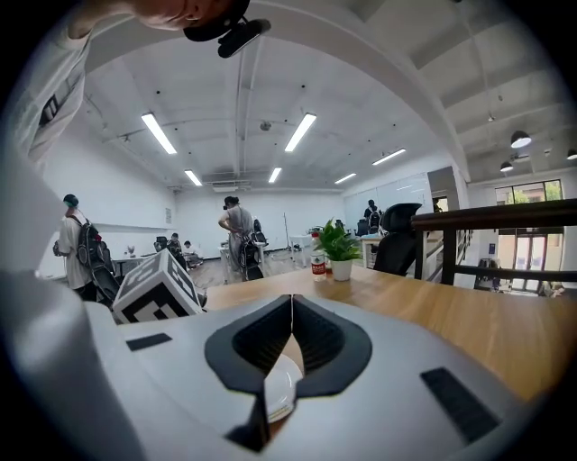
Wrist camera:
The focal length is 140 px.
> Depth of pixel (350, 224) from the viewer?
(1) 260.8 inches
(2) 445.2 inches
(1)
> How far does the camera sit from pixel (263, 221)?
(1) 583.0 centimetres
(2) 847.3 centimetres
(1)
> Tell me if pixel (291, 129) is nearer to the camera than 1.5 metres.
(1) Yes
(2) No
(2)
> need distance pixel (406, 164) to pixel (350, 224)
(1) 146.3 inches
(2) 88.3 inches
(1)
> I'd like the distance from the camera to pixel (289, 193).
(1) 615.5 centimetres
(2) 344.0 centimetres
(1)
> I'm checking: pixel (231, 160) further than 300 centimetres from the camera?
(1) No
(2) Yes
(2)
